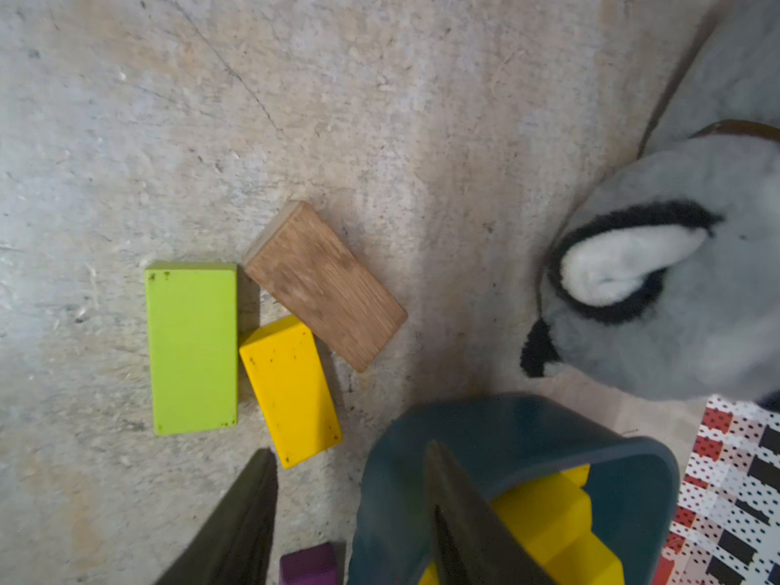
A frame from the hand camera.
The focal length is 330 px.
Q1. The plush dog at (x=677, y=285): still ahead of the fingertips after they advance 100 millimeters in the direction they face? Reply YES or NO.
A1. NO.

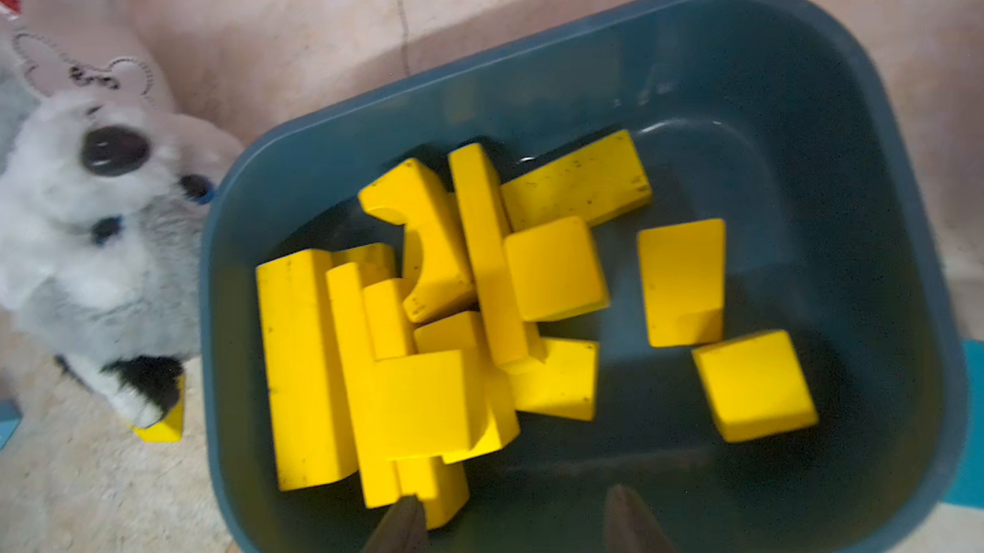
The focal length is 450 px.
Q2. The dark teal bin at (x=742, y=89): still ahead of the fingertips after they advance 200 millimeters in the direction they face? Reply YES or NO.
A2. NO.

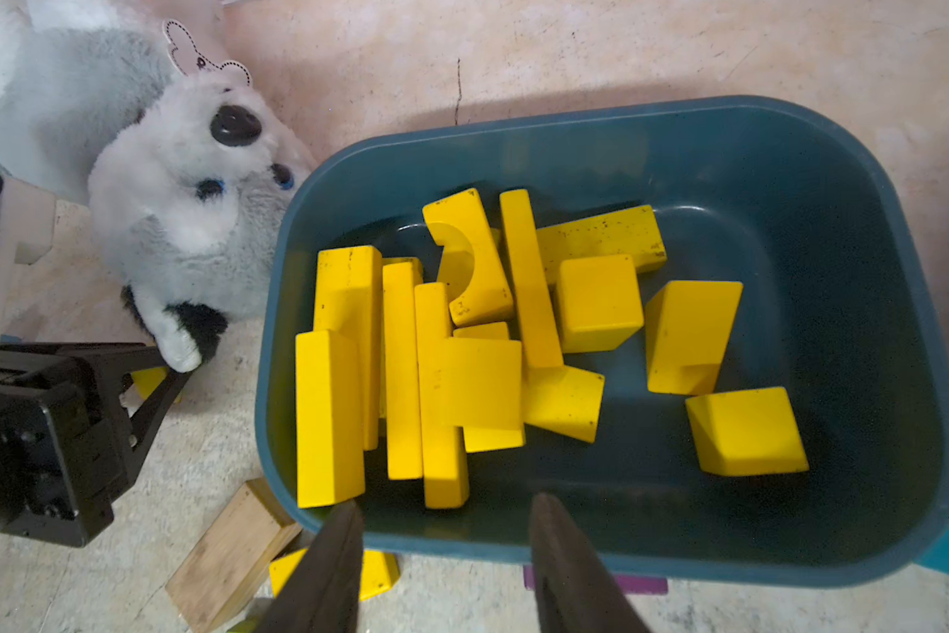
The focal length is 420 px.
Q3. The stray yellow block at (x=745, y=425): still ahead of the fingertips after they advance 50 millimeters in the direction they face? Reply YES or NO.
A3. YES.

